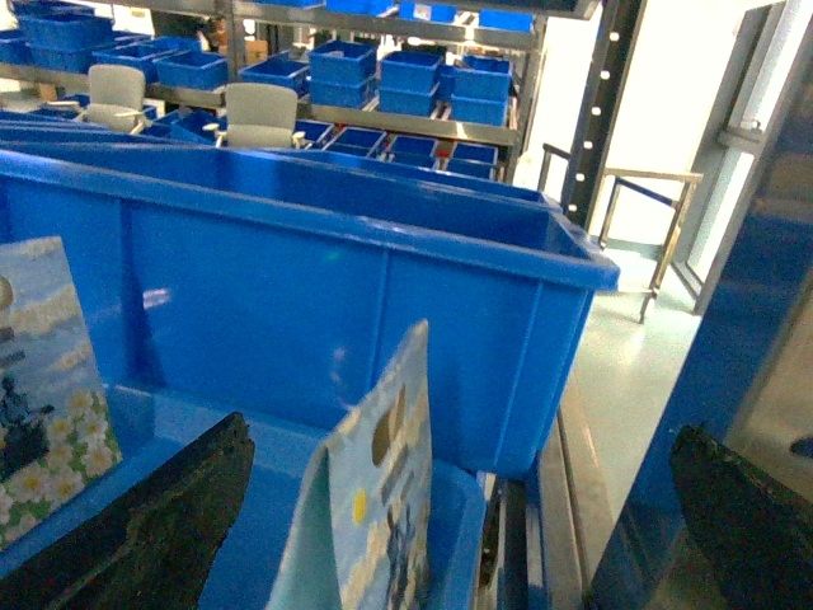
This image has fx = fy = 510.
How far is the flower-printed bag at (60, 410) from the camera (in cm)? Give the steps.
Real size ≈ 15.9 cm
Edges: (60, 243), (60, 505)
Apparent size = 505 - 243 = 262 px
Depth = focal length · real size / apparent size = 510 · 15.9 / 262 = 31.0 cm
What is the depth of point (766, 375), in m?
0.147
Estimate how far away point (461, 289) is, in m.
0.325
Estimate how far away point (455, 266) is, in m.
0.320
